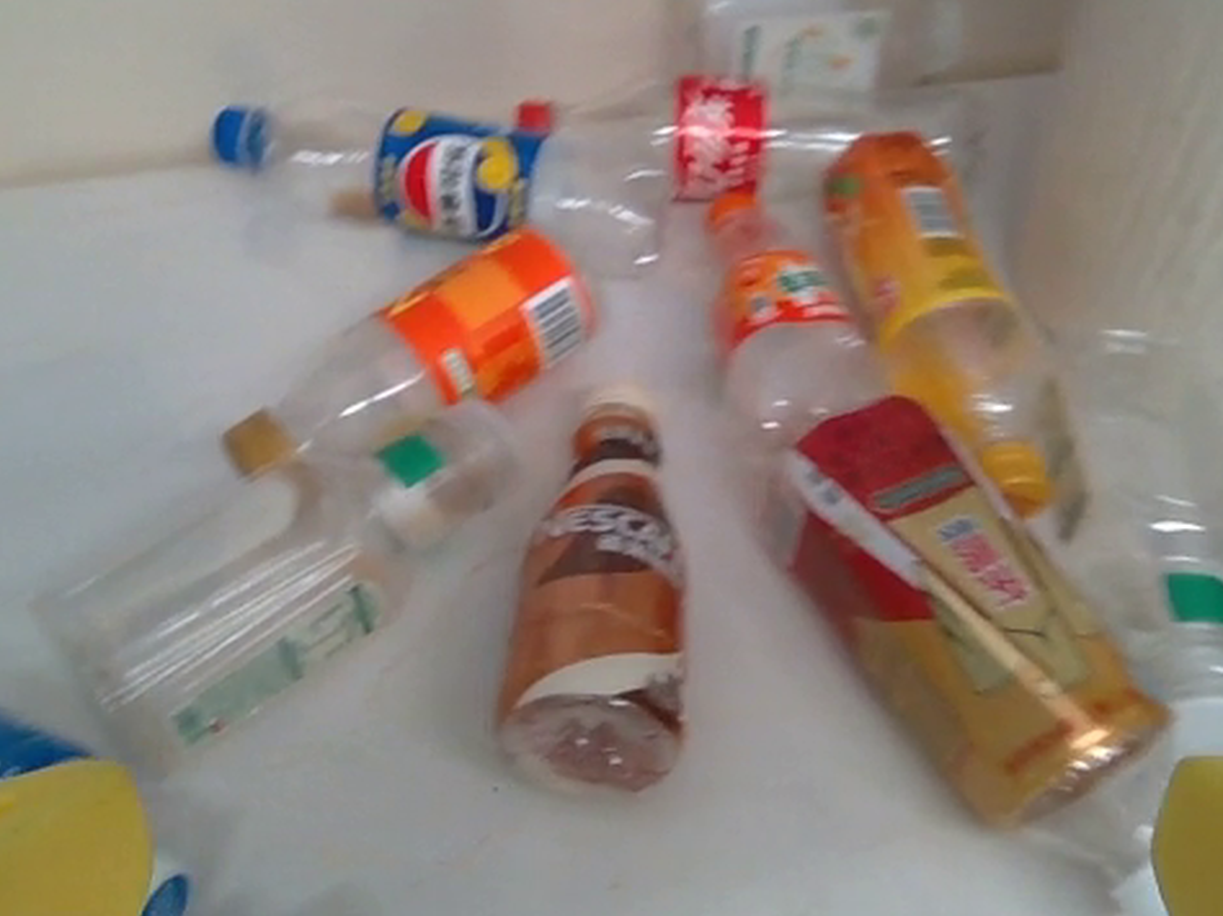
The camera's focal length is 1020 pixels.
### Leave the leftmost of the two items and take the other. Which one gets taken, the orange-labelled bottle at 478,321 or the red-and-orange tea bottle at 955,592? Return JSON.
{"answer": "the red-and-orange tea bottle"}

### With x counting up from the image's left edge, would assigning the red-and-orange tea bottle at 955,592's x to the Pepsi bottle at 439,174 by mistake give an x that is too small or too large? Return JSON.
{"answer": "too large"}

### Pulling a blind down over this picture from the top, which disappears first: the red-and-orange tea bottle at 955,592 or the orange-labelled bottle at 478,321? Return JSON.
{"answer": "the orange-labelled bottle"}

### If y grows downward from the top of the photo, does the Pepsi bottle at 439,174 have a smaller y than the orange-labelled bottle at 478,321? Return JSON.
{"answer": "yes"}

